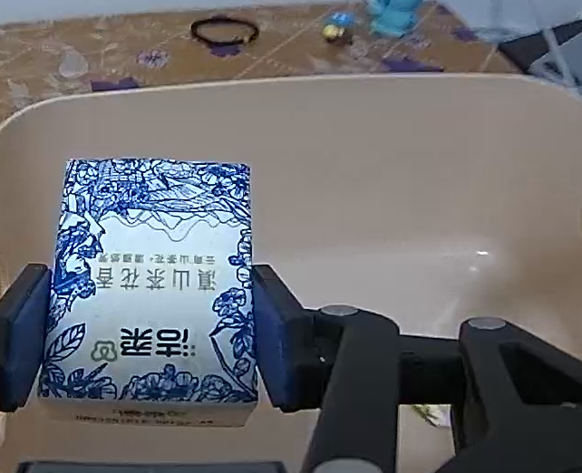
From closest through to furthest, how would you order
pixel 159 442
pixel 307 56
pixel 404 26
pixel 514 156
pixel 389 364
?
pixel 389 364 → pixel 159 442 → pixel 514 156 → pixel 307 56 → pixel 404 26

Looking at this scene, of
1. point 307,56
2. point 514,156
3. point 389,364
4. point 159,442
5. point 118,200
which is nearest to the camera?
point 389,364

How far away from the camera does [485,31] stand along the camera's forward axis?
0.756m

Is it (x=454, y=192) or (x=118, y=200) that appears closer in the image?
(x=118, y=200)

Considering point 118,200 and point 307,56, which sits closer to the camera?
point 118,200

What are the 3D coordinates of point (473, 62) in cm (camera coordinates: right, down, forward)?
(17.6, -15.6, 60.6)

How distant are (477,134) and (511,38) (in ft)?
1.536

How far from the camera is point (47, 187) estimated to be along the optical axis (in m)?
0.293

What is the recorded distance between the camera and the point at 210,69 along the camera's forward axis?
1.754 ft

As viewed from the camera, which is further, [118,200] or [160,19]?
[160,19]

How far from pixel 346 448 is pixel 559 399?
0.035 meters

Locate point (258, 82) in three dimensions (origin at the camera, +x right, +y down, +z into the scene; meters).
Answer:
(-0.014, -0.070, 0.302)

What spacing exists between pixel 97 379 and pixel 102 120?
181mm

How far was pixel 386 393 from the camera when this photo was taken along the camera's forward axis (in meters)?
0.085

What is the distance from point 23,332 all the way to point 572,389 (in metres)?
0.090

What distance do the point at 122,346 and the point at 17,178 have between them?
6.62 inches

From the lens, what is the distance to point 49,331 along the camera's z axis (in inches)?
5.28

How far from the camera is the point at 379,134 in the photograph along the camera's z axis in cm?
33.9

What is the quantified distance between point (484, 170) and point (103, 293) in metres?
0.279

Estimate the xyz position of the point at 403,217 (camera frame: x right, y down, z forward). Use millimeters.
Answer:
(64, -9, 382)

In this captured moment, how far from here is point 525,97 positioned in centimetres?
34.3

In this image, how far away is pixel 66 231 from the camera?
0.146 meters

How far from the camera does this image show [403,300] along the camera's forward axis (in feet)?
1.234
